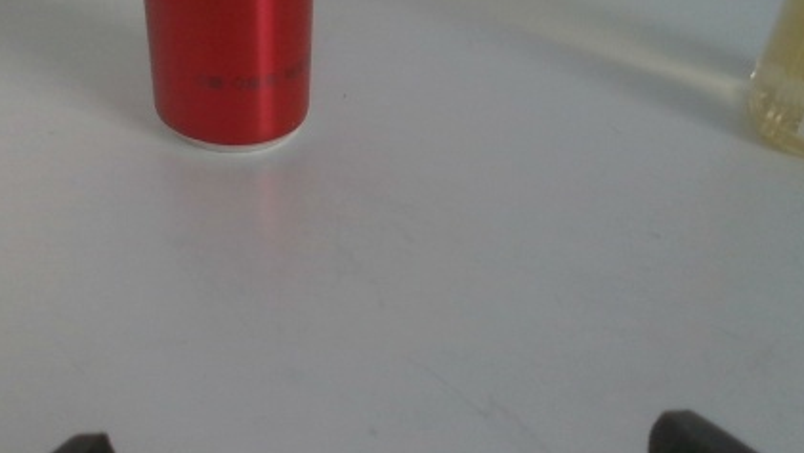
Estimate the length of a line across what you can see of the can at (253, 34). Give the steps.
Actual span ≈ 5.7 cm
Opposite edges: (148, 34), (312, 34)
Apparent span = 312 − 148 = 164 px
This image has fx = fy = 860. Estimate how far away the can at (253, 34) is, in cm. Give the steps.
Distance from the camera = focal length × actual span ÷ apparent span = 860 × 5.7 ÷ 164 = 29.9 cm
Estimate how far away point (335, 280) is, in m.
0.27
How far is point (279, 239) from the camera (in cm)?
28.3
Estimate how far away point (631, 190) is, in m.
0.33
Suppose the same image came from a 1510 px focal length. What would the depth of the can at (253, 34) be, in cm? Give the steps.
Distance from the camera = focal length × actual span ÷ apparent span = 1510 × 5.7 ÷ 164 = 52.5 cm
